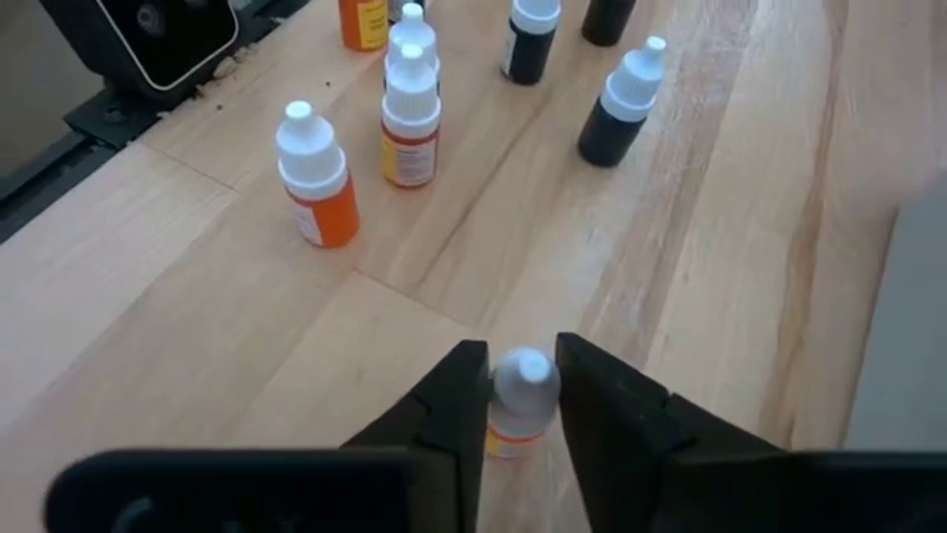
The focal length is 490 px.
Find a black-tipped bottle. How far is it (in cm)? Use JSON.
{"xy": [602, 34], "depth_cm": 21.7}
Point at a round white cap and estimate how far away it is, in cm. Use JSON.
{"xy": [632, 83], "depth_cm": 15.6}
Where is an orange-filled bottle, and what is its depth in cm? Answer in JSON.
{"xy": [370, 31], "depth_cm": 19.2}
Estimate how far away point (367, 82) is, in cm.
19.0
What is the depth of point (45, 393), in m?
0.12
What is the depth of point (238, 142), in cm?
16.7
